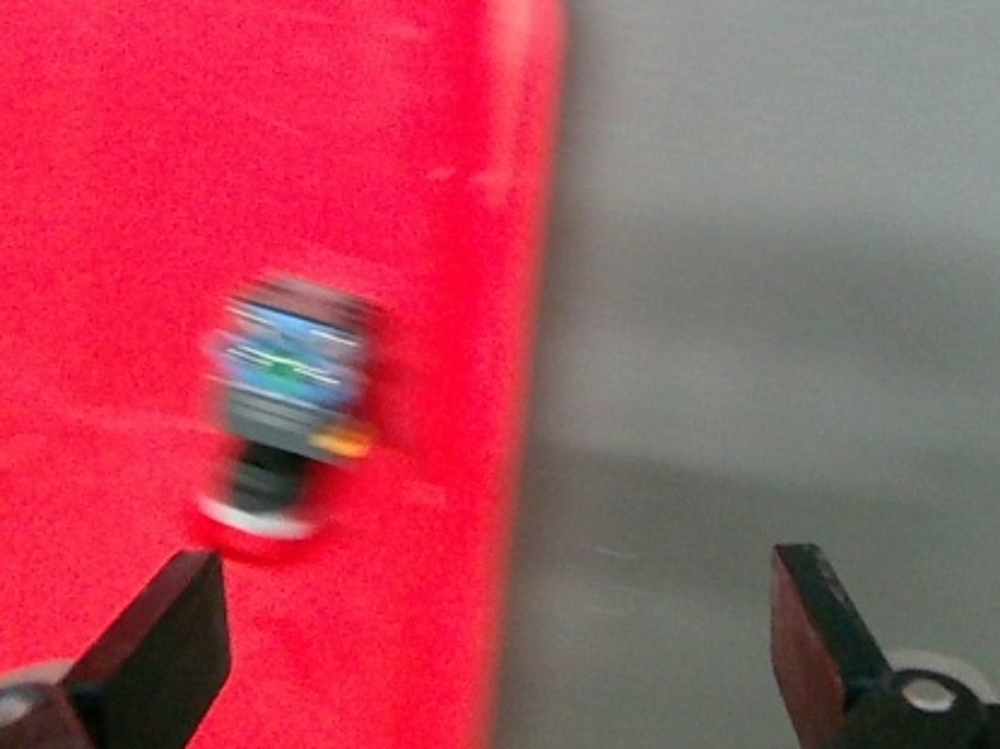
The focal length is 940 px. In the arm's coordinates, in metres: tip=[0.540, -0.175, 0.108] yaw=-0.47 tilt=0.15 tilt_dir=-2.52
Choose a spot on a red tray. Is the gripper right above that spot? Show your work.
Red tray: pixel (107, 78)
Where the gripper would land: (552, 384)
Offset right in the image ≈ -0.123 m
Offset up in the image ≈ 0.090 m
Image right, in the arm's axes = (cos(yaw), sin(yaw)) = (cos(-0.47), sin(-0.47)) = (0.892, -0.453)
Image up, in the arm's axes = (-sin(yaw), cos(yaw)) = (0.453, 0.892)
Move = offset right × image right + offset up × image up = -0.123 × (0.892, -0.453) + 0.090 × (0.453, 0.892) = (-0.069, 0.136) m
Target = tip + move = (0.540, -0.175) + (-0.069, 0.136) = (0.471, -0.039) m
Length of the move = √((-0.069)² + 0.136²) = 0.153 m
Lined up (within 0.02 m)? 0.153 ≥ 0.02, so no
